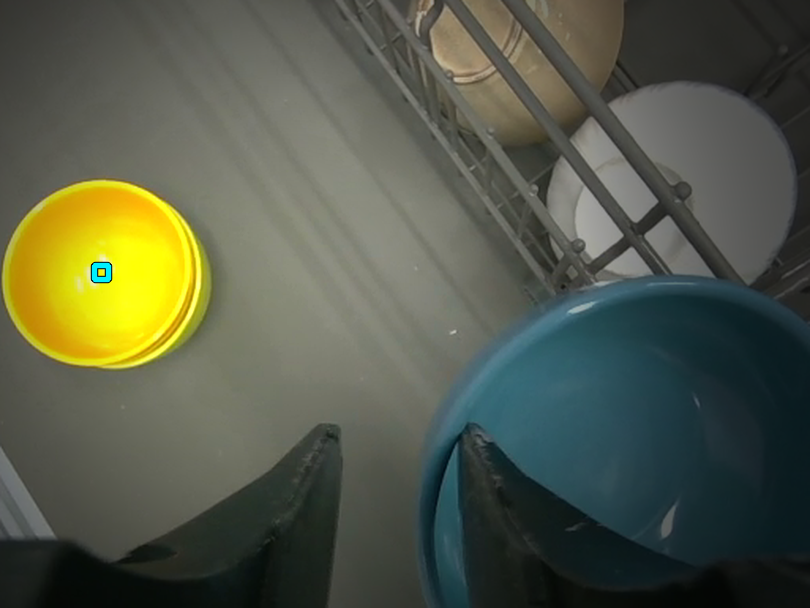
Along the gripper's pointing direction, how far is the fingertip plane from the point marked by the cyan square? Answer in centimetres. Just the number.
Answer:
21
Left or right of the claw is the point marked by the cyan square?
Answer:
left
